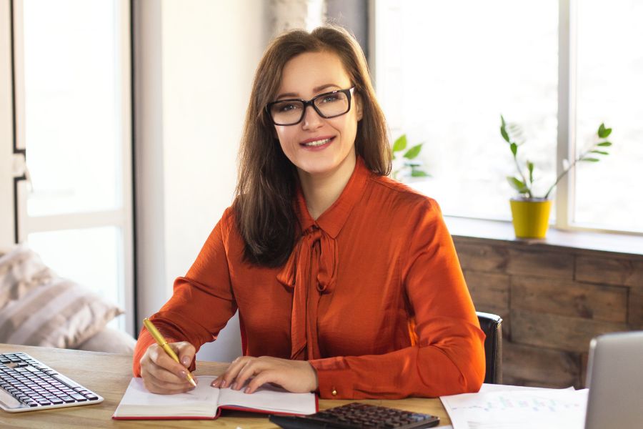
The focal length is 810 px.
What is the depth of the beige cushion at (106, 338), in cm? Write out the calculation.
Edges: (79, 346), (133, 351)
True span ≈ 19.4 cm
Span in pixels = √((133 − 79)² + (351 − 346)²) = 54 px
Depth = focal length × true span / span in pixels = 810 × 19.4 / 54 = 291.0 cm
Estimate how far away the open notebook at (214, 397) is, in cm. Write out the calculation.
Edges: (120, 400), (316, 396)
True span ≈ 35.9 cm
Span in pixels = √((316 − 120)² + (400 − 396)²) = 196 px
Depth = focal length × true span / span in pixels = 810 × 35.9 / 196 = 148.4 cm
